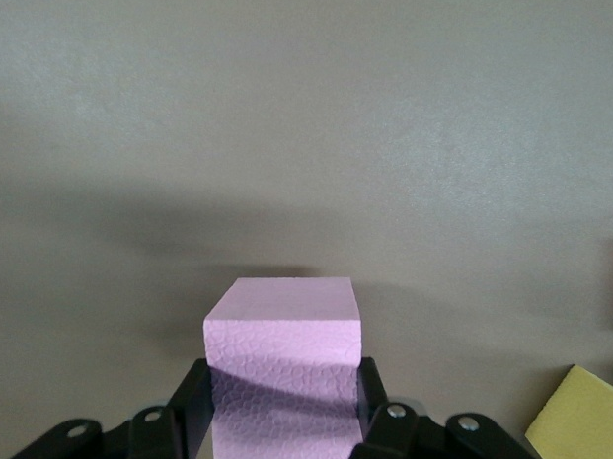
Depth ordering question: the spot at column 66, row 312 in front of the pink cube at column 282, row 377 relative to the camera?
Nope.
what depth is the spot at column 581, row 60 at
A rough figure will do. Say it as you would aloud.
Two hundred twenty-two millimetres.
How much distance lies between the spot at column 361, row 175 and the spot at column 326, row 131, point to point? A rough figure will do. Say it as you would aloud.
Thirty-five millimetres.
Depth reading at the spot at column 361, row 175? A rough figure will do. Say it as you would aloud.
Two hundred thirty-eight millimetres.
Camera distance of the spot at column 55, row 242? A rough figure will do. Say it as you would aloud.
Two hundred fifty-six millimetres.
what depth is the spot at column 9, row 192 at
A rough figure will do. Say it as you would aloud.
Two hundred fifty-four millimetres.
